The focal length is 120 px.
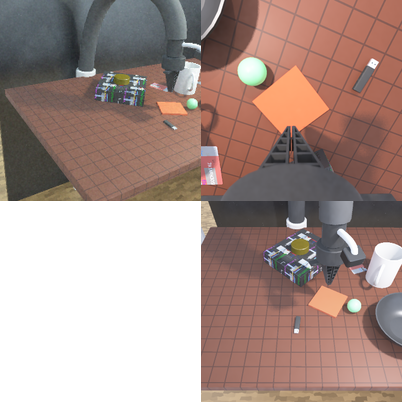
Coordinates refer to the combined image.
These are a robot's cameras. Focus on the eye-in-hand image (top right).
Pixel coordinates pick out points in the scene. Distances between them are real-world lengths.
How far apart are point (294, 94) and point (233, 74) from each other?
102mm

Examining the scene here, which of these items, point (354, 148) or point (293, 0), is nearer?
point (293, 0)

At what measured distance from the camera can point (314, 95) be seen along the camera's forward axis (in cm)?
20.6

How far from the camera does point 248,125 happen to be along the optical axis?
0.704 ft

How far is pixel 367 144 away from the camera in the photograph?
0.244 m

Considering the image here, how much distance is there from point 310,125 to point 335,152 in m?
0.074

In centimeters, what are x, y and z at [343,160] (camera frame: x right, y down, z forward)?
(8.1, 11.6, 24.8)

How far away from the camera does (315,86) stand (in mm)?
209

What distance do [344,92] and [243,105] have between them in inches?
6.78

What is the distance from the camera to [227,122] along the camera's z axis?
0.688 feet

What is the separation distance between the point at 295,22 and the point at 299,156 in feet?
0.597

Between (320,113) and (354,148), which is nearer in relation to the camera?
(320,113)

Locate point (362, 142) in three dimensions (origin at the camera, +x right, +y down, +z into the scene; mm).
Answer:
(112, 78, 242)

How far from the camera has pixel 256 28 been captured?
0.181 m

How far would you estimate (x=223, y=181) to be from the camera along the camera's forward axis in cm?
23.7

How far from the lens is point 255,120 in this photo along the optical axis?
21.3 centimetres
